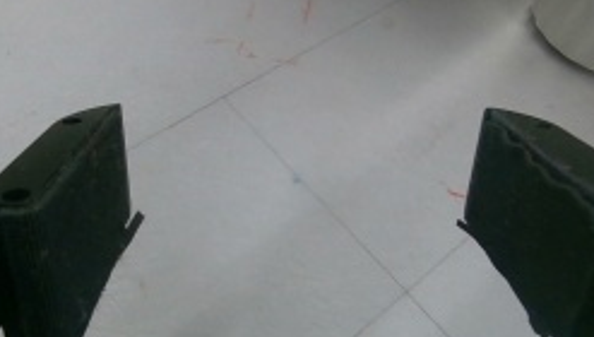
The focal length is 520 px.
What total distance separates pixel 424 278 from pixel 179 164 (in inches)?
3.38

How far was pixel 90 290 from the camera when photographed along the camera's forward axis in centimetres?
8.9

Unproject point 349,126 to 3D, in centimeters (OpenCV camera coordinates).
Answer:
(1.9, -1.5, 18.9)

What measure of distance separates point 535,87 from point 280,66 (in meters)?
0.100

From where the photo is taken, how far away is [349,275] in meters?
0.158

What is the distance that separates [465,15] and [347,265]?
13.0 cm

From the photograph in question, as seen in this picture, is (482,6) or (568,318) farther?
(482,6)

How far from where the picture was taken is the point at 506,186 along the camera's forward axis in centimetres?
10.1

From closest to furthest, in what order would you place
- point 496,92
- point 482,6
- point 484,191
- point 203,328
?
point 484,191 → point 203,328 → point 496,92 → point 482,6

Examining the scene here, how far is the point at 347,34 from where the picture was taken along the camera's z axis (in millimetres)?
214

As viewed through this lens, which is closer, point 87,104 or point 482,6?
point 87,104

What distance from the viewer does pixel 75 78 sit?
0.607 feet

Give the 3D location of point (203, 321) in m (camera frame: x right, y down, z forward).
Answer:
(-0.027, 0.043, 0.144)

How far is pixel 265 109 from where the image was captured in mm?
188

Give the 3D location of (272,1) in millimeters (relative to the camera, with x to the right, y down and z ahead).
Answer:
(-10, -69, 220)

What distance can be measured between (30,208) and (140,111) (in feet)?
0.371

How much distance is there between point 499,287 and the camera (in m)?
0.161

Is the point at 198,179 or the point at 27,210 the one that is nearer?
the point at 27,210

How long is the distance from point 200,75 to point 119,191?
0.097m

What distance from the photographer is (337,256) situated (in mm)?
161

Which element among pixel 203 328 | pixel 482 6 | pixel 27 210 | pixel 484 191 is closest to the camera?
pixel 27 210

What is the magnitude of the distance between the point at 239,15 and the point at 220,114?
51 mm

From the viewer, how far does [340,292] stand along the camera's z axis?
15.4 centimetres
